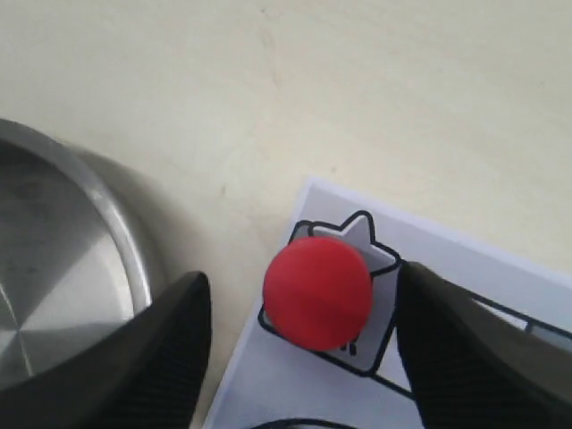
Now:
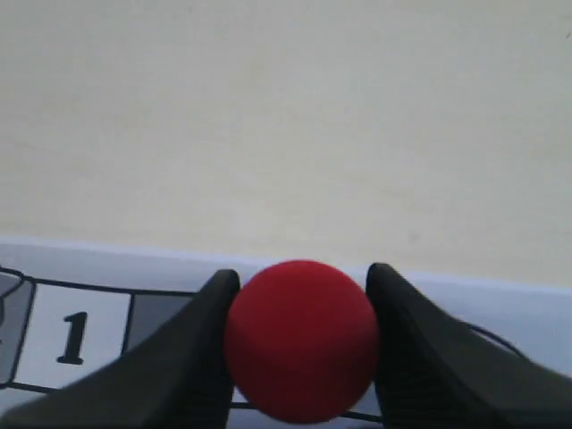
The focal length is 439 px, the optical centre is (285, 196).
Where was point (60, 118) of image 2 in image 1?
[462, 74]
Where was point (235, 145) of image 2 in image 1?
out of view
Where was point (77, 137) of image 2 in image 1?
[481, 104]
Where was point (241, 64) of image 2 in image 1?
out of view
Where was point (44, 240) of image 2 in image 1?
[427, 222]
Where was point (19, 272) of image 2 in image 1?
[394, 250]
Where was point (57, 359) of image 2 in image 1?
hidden
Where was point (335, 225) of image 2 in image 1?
out of view
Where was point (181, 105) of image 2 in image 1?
out of view
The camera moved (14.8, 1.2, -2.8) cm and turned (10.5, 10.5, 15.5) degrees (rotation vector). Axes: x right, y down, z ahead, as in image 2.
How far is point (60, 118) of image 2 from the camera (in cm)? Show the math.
In image 1: (462, 74)
Lens distortion: small
Corrected for the turn = (462, 74) rotated by (-10.5, -10.5, -15.5) degrees = (345, 132)
Shift in x = 345 − 60 = 285 px
Pixels from centre = 345 − 285 = 60 px
Depth = (focal length × move right − pixels from centre × move ahead) ÷ shift = (439 × 14.8 − 60 × (-2.8)) ÷ 285 = (6497.2 − (-168)) ÷ 285 = 6665.2 ÷ 285 = 23.4 cm
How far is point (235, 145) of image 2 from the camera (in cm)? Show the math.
In image 1: out of view, so can't triangulate
Estimated depth ≈ 22.8 cm
